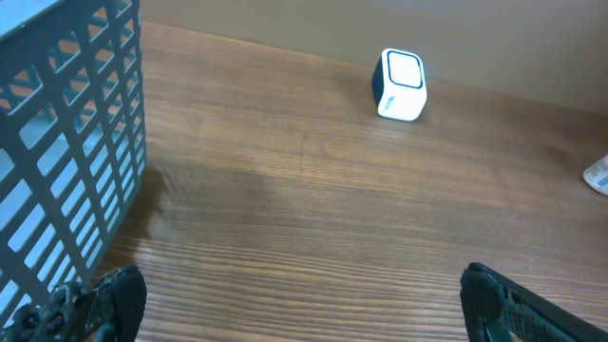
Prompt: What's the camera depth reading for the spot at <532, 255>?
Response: 46.2 cm

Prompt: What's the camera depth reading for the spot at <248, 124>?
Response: 50.7 cm

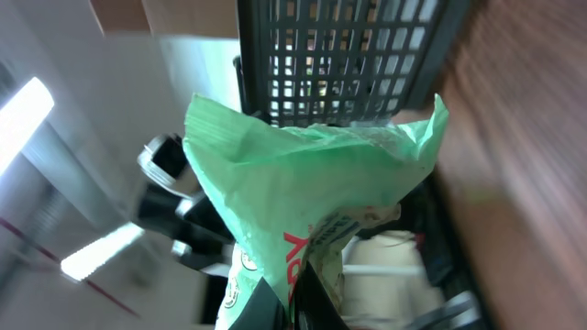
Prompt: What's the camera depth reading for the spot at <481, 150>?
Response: 32.2 cm

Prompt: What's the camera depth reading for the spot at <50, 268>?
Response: 271.5 cm

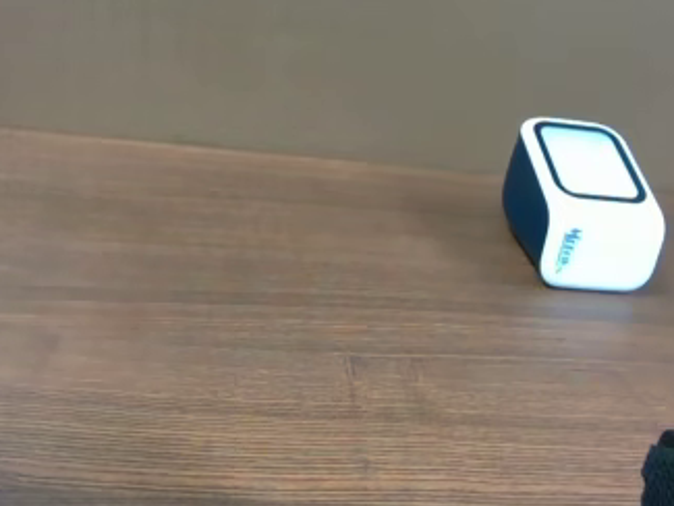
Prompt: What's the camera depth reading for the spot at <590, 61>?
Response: 60.7 cm

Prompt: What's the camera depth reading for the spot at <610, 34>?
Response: 59.6 cm

